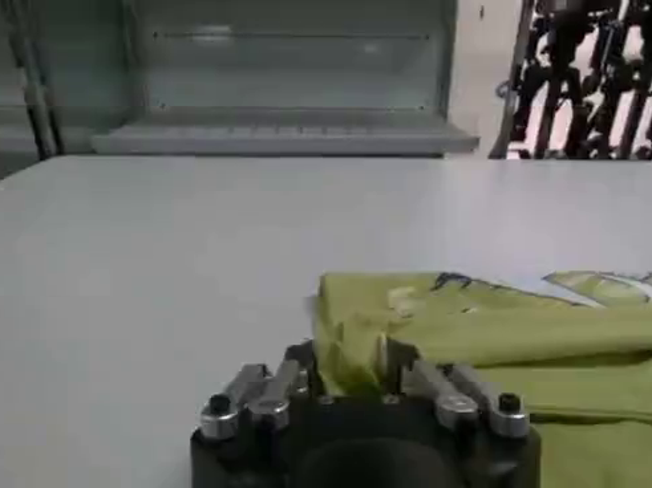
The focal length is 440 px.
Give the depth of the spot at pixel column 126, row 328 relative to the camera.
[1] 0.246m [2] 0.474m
1
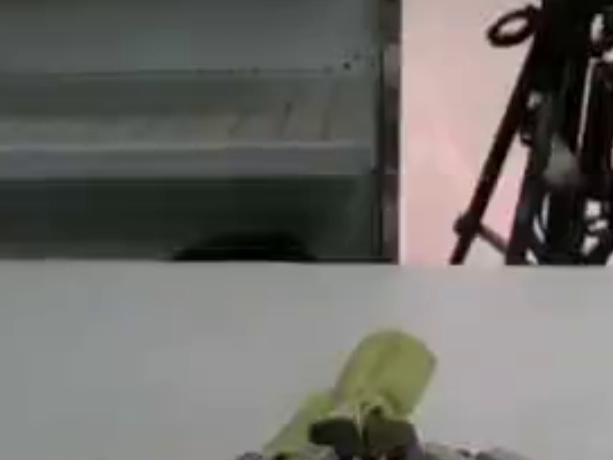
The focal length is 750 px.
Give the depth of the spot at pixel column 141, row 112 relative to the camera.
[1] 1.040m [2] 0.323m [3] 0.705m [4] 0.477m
1
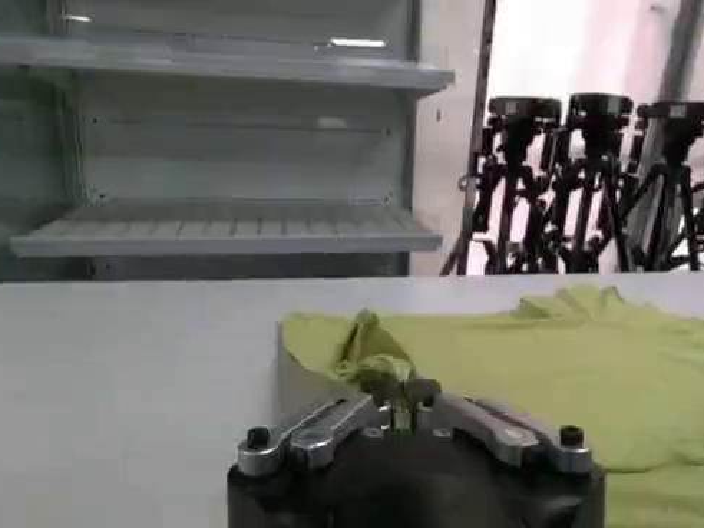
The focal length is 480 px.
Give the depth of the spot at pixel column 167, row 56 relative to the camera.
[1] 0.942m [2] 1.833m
1
